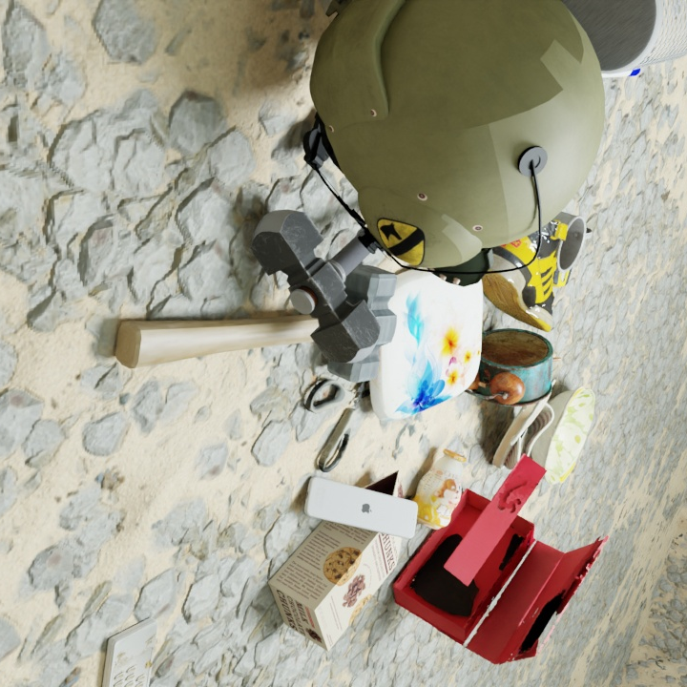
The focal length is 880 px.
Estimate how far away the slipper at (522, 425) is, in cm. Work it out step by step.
Edge pixels: (551, 387), (493, 464)
Actual span parallel to the image plane ≈ 15.1 cm
Apparent span = √((551 − 493)² + (464 − 387)²) = 96 px
Depth = focal length × actual span / apparent span = 880 × 15.1 / 96 = 138.4 cm
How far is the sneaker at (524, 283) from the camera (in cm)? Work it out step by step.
Edge pixels: (555, 222), (539, 329)
Actual span parallel to the image plane ≈ 14.8 cm
Apparent span = √((555 − 539)² + (329 − 222)²) = 108 px
Depth = focal length × actual span / apparent span = 880 × 14.8 / 108 = 120.6 cm
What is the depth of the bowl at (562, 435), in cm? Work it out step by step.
Edge pixels: (585, 387), (548, 482)
Actual span parallel to the image plane ≈ 18.7 cm
Apparent span = √((585 − 548)² + (482 − 387)²) = 102 px
Depth = focal length × actual span / apparent span = 880 × 18.7 / 102 = 161.3 cm
